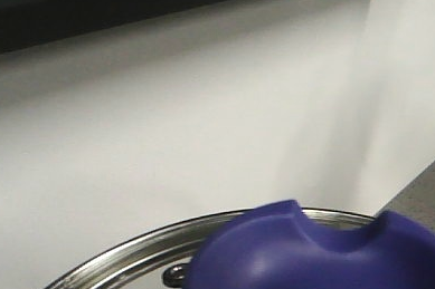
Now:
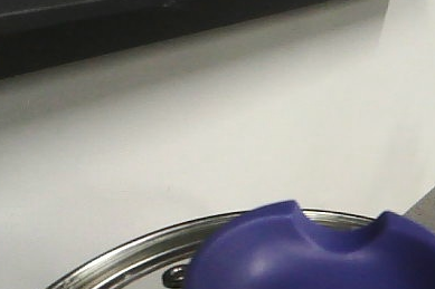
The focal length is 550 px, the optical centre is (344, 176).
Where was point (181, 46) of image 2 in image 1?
[162, 28]
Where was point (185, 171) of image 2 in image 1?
[169, 156]
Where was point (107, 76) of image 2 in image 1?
[86, 59]
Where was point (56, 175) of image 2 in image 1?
[36, 161]
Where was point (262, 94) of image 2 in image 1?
[247, 77]
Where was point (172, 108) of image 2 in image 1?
[155, 92]
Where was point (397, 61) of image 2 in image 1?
[384, 43]
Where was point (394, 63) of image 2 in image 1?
[381, 44]
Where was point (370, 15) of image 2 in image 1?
out of view
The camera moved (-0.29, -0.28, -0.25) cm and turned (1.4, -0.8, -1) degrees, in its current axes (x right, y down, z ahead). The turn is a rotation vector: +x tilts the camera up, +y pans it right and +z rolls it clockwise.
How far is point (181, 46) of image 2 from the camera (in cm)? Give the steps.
Same point in image 1: (162, 28)
Lens distortion: small
Corrected for the turn = (162, 28) rotated by (-1.4, 0.8, 1) degrees = (174, 40)
Shift in x = 174 - 181 = -7 px, too small to triangulate
Depth ≈ 32.0 cm
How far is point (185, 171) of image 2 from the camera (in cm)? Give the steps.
Same point in image 1: (169, 156)
Lens distortion: small
Corrected for the turn = (169, 156) rotated by (-1.4, 0.8, 1) degrees = (178, 167)
Shift in x = 178 - 185 = -7 px, too small to triangulate
Depth ≈ 35.2 cm
